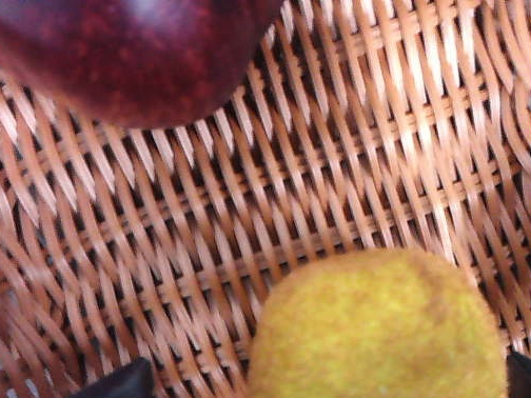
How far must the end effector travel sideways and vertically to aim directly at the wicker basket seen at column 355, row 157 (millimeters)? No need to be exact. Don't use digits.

Six millimetres right, forty-nine millimetres up

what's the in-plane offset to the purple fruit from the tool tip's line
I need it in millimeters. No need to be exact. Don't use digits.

Thirty-four millimetres left, seventy-four millimetres up

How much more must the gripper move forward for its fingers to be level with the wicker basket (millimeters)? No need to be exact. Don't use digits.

Twenty-eight millimetres

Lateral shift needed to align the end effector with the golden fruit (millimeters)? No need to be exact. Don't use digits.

Seven millimetres right

